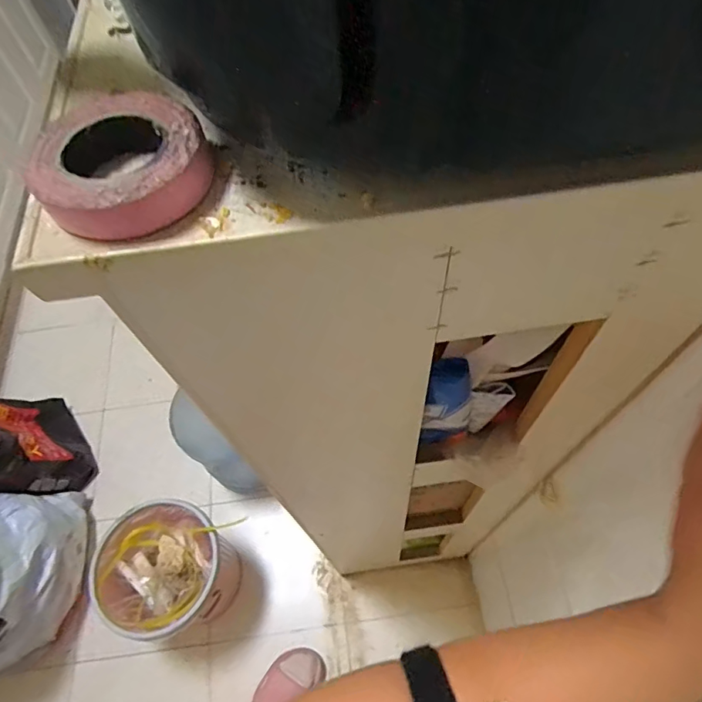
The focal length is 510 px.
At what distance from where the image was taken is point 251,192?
177 millimetres

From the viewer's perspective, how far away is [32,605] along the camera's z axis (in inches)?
39.63

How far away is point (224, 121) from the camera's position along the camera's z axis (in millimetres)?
180

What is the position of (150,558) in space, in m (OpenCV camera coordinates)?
(-0.409, 0.423, 1.035)

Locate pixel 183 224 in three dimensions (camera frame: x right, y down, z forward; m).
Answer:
(-0.057, -0.043, 0.172)

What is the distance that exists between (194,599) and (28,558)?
1.205 feet

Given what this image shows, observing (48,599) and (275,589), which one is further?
(275,589)

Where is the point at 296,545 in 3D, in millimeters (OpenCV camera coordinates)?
(-139, 496, 1296)

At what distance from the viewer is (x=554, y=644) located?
0.28m

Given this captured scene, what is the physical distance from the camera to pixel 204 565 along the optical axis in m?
1.01

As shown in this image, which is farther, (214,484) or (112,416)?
(112,416)

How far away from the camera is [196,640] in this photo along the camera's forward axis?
112.8cm

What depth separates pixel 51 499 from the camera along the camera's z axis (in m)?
1.18

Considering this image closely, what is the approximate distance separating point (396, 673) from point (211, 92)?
29.0 cm

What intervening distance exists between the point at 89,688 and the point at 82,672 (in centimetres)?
3.7

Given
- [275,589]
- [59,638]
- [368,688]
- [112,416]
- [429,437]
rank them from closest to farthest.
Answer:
[368,688], [429,437], [59,638], [275,589], [112,416]

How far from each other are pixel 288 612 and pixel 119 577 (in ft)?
1.65

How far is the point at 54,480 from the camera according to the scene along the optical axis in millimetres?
1175

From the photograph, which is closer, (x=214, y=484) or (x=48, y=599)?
(x=48, y=599)

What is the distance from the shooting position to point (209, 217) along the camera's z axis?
0.17 meters

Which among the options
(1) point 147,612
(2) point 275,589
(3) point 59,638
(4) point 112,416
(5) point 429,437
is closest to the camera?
(5) point 429,437

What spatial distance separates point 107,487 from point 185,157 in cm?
145.3

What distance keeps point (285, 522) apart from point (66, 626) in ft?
1.67
